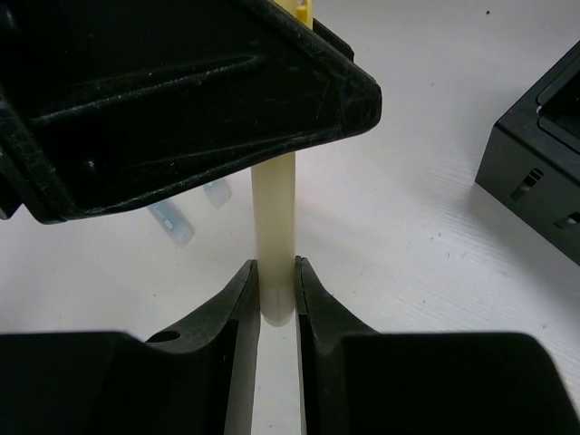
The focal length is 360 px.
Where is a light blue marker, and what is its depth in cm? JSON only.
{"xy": [172, 221], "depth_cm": 41.6}
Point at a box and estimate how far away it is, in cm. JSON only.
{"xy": [535, 172], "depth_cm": 19.5}
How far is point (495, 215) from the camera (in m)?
0.296
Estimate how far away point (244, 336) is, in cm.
8.7
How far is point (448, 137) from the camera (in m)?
0.318
